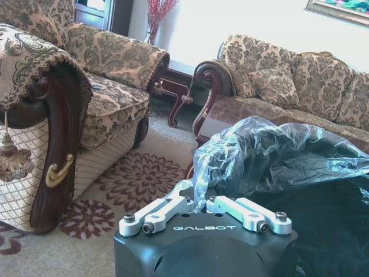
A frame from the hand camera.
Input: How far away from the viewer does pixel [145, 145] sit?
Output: 1.62 meters.
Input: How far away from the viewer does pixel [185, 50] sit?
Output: 2.57 meters.
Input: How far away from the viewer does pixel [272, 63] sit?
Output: 2.14 meters.
